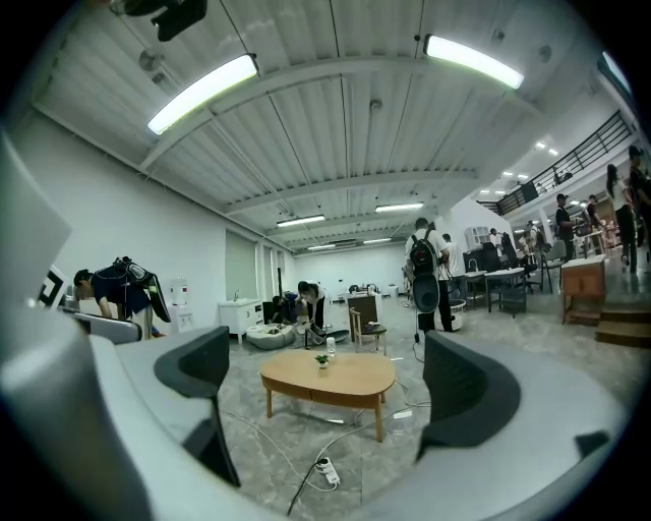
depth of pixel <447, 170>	7.7 ft
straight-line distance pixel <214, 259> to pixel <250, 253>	5.2 ft
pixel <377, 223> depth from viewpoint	15.4 ft
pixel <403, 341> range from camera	6.7 ft
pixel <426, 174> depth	7.8 ft
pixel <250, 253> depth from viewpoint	14.2 ft
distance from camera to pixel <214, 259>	9.0 ft
